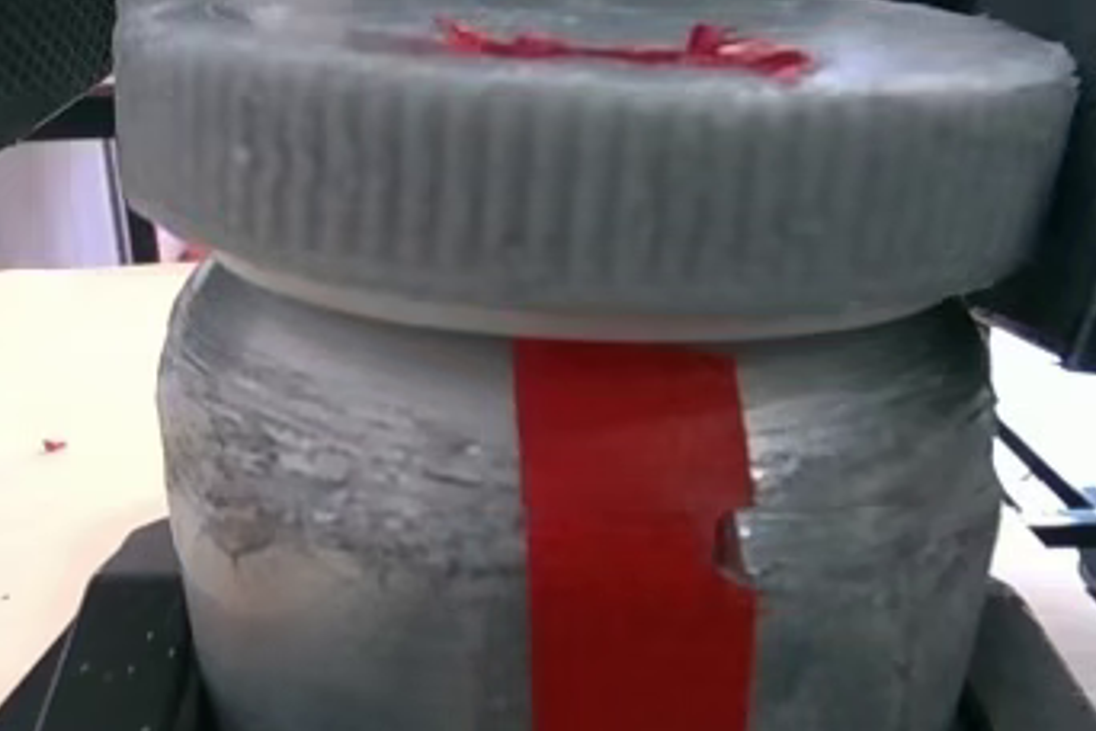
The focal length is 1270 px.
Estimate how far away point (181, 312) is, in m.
0.067
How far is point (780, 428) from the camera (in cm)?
5.8
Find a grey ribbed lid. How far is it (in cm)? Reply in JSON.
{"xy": [306, 126], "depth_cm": 5.5}
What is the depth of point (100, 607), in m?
0.075
